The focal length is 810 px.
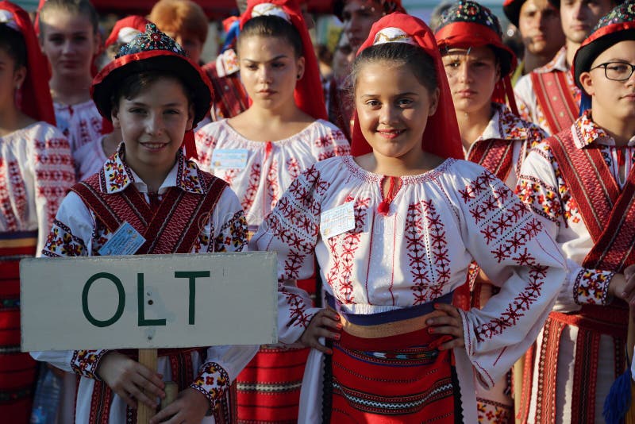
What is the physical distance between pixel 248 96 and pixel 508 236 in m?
2.18

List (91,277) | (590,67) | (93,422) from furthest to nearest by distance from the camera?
(590,67), (93,422), (91,277)

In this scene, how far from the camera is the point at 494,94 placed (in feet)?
13.3

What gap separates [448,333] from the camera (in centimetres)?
267

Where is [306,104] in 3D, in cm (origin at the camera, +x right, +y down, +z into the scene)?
(-6, -56, 425)

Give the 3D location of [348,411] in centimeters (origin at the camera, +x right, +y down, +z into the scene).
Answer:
(10, 66, 268)

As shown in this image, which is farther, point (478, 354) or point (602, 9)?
point (602, 9)

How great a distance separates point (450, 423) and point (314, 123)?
1881 millimetres

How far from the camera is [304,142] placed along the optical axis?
13.1 feet

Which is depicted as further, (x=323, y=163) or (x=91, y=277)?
(x=323, y=163)

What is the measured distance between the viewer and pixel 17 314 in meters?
3.67

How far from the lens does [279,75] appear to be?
4000 mm

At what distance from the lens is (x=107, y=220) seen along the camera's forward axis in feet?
8.82

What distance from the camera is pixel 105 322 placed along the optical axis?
2217mm

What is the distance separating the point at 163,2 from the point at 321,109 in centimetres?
178

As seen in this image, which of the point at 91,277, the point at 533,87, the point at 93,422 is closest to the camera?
the point at 91,277

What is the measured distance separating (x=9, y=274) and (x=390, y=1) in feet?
8.67

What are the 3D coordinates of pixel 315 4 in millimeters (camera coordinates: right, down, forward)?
(-26, -2739, 10695)

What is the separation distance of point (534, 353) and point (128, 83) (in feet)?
6.12

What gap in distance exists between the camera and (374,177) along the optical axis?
280cm

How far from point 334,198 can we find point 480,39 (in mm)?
1407

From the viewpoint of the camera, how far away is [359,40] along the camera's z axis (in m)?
4.80

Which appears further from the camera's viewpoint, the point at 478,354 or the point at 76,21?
the point at 76,21
